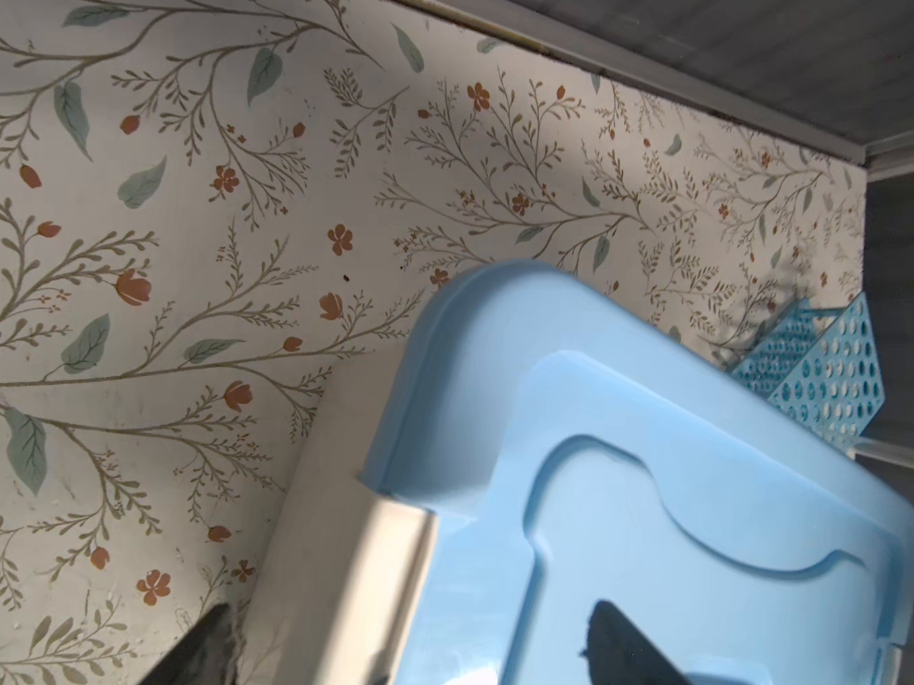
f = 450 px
Measure the sideways offset of the blue lid located at (609, 476) from the jaws. Round it. Spell it out.
Answer: Right six centimetres
What's the z-distance of the blue lid located at (609, 476) from the camera? Round it. Spell it out.
Answer: Fourteen centimetres
